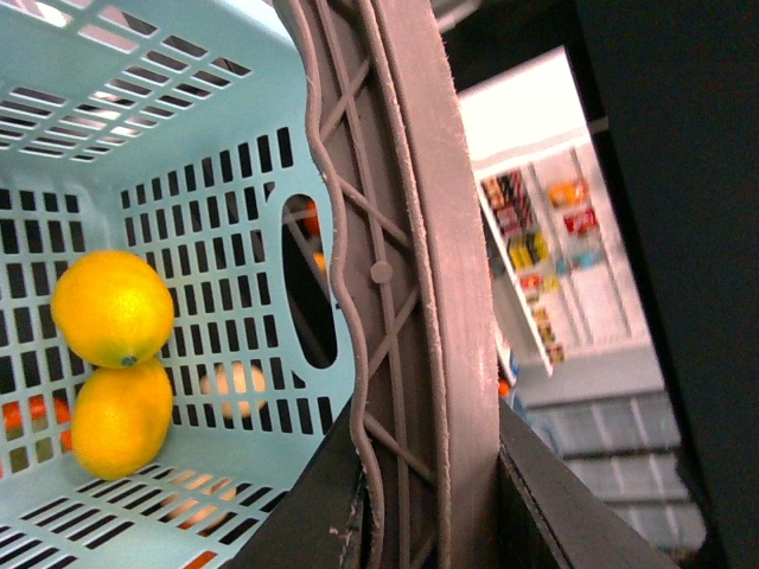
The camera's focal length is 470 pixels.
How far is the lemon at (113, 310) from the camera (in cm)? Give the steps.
Real span ≈ 7.2 cm
Edge pixels: (82, 259), (144, 360)
Span in the image = sqrt((144 - 82)^2 + (360 - 259)^2) = 119 px
Distance from the camera = focal length * real span / span in the image = 470 * 7.2 / 119 = 28.4 cm
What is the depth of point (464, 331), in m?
0.074
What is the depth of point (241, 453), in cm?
30.9
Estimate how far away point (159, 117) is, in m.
0.267
